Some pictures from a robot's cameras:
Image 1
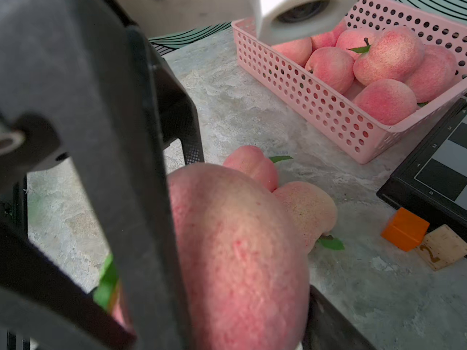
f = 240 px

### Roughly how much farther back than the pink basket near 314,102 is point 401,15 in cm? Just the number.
8.1

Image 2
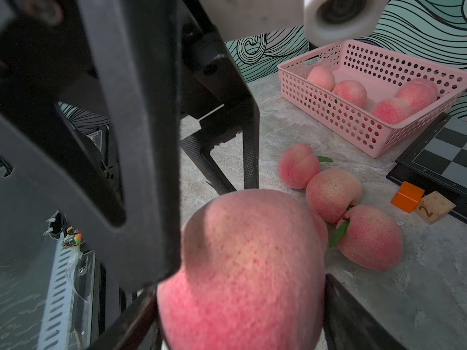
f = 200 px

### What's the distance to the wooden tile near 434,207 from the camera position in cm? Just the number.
27.4

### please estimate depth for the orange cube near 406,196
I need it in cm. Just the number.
29.4

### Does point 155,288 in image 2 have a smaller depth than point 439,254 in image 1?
Yes.

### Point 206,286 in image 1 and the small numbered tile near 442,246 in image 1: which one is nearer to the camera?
point 206,286 in image 1

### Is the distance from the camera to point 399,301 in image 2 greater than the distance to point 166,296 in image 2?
Yes.

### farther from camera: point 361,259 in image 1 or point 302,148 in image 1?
point 302,148 in image 1

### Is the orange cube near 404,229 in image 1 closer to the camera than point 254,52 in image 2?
Yes.

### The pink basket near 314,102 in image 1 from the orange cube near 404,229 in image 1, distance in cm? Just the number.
19.1

